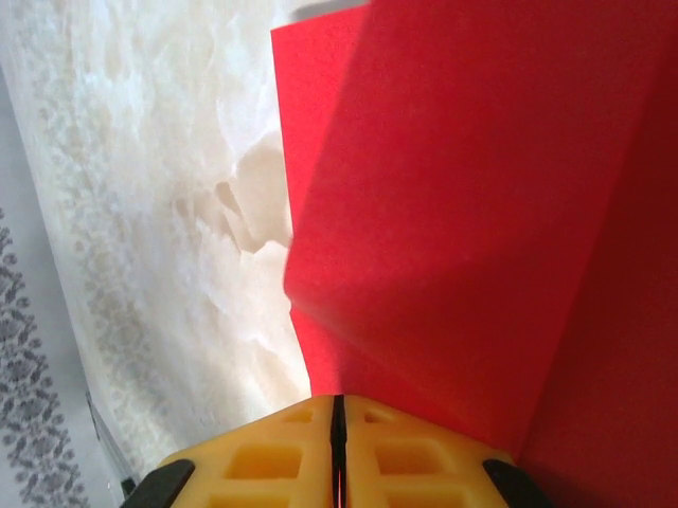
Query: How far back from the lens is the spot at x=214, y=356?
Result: 15.9 centimeters
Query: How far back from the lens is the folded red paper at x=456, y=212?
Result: 6.4 centimeters
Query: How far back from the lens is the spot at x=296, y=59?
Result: 8.2 centimeters
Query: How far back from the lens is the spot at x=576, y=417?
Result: 5.8 centimeters
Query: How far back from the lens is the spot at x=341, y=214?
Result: 8.2 centimeters
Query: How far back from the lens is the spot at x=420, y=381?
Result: 7.7 centimeters
